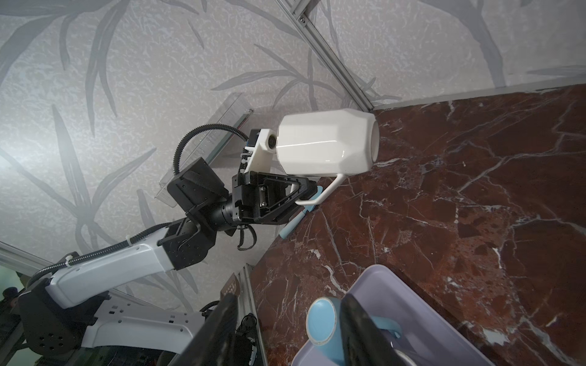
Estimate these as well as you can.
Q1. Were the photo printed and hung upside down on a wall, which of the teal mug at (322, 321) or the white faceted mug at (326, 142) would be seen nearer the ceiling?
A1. the teal mug

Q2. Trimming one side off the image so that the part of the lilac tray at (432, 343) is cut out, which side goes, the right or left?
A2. right

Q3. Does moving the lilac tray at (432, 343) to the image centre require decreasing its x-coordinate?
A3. yes

